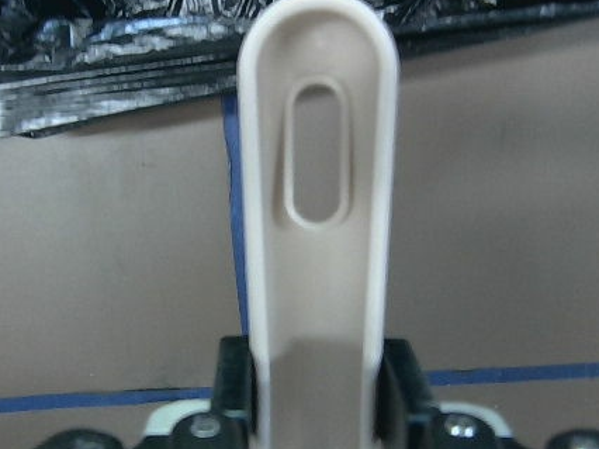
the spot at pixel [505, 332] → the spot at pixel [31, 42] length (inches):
13
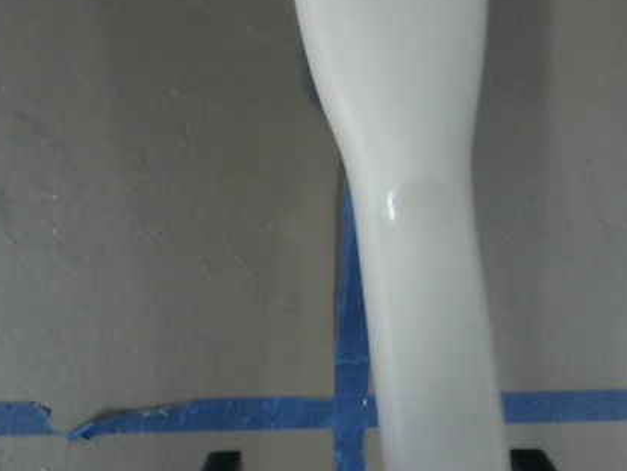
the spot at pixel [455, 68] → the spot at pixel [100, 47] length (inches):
4
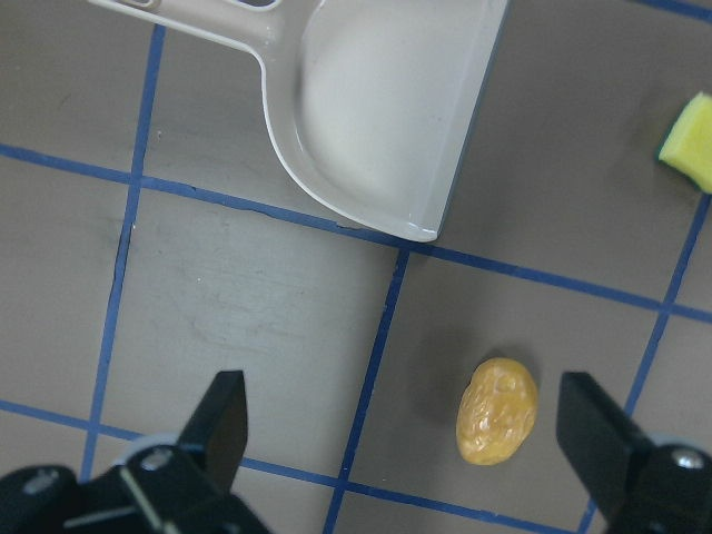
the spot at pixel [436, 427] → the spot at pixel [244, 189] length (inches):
11
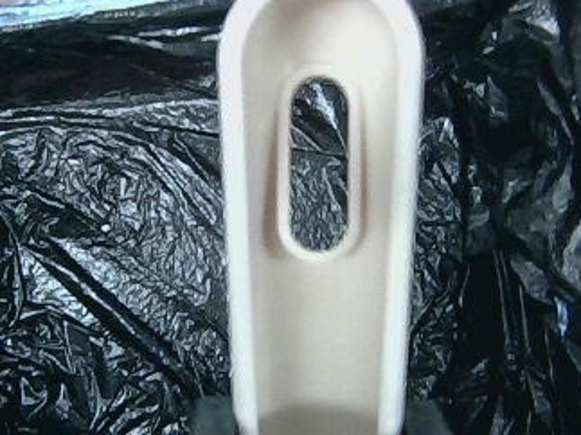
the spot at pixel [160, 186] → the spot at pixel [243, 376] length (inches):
9
